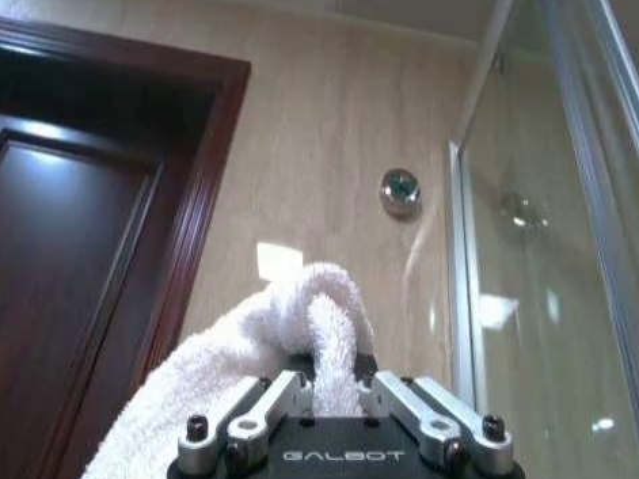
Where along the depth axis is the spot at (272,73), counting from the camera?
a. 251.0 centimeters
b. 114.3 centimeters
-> b. 114.3 centimeters
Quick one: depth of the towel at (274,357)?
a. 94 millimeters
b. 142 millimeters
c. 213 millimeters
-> c. 213 millimeters
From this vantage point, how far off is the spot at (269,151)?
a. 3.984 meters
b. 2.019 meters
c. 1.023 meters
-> c. 1.023 meters
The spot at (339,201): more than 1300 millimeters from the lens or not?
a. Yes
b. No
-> b. No
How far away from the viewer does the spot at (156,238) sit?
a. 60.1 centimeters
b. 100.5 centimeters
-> b. 100.5 centimeters
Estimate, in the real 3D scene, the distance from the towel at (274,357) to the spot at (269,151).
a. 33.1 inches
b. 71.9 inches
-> a. 33.1 inches
